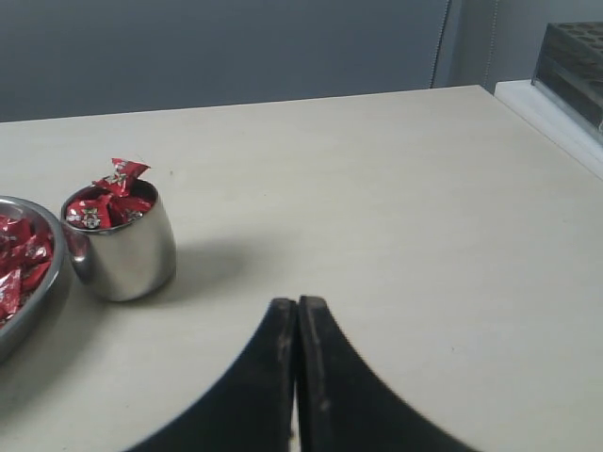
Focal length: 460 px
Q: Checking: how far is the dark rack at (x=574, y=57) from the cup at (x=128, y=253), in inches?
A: 22.5 in
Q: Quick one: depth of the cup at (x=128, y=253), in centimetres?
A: 32.0 cm
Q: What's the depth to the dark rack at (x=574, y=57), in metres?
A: 0.584 m
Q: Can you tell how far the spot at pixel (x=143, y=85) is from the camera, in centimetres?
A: 96.4 cm
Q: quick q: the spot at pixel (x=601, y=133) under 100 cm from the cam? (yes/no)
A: yes
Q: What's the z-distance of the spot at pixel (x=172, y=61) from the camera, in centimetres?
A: 94.6 cm
